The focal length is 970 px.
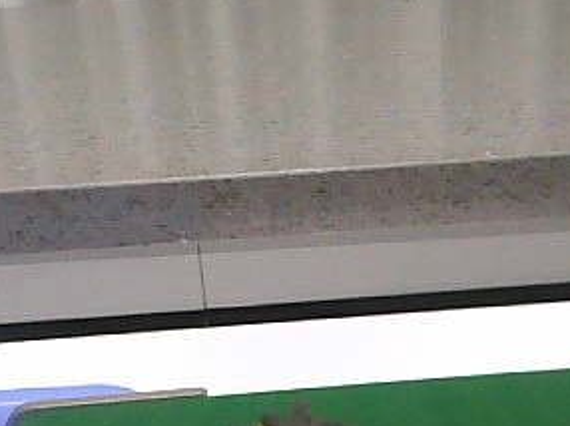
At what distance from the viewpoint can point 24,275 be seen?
0.569m

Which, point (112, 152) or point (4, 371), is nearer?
point (4, 371)

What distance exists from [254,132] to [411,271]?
134 mm

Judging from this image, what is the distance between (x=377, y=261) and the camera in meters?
0.579

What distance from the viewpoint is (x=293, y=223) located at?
1.847 feet

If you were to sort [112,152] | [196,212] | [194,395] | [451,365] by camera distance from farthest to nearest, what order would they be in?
[112,152] → [196,212] → [451,365] → [194,395]

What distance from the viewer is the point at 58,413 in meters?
0.378

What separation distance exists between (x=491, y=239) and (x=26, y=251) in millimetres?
270

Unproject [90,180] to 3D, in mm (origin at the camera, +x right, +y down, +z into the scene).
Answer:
(-110, -18, 554)

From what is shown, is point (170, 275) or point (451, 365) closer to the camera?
point (451, 365)

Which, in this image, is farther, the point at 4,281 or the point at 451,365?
the point at 4,281

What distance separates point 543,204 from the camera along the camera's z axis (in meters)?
0.567

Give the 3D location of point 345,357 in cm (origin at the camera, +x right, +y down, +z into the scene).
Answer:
(3.3, 7.9, 52.8)

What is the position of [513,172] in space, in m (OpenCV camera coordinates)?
(0.129, -0.023, 0.557)

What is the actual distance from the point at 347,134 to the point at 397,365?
0.521ft

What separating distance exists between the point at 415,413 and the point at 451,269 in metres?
0.230

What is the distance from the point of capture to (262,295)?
1.916 feet

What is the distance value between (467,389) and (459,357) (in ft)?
0.478

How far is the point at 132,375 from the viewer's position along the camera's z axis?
1.731ft

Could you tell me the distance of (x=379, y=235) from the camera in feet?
1.873

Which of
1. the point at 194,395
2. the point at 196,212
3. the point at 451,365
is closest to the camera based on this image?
the point at 194,395

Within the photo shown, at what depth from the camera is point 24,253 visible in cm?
56.1

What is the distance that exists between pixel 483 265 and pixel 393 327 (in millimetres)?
73
